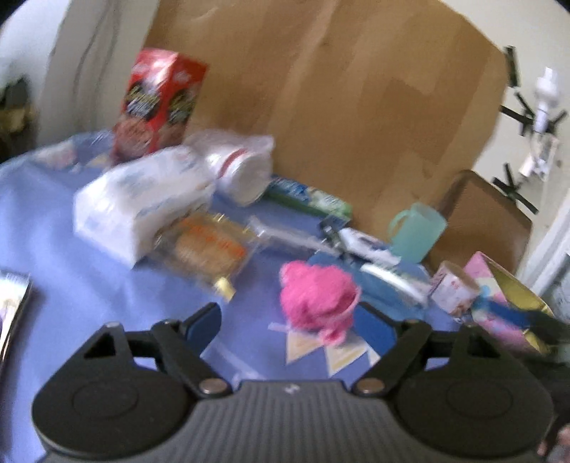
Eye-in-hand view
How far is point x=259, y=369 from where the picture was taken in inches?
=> about 6.9 inches
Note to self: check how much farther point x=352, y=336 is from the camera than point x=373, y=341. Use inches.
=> about 4.8 inches
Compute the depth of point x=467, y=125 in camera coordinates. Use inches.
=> about 17.1 inches
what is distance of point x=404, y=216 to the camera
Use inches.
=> about 18.9 inches
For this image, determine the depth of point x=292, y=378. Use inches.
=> about 7.0 inches
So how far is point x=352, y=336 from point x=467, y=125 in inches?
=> about 20.0 inches
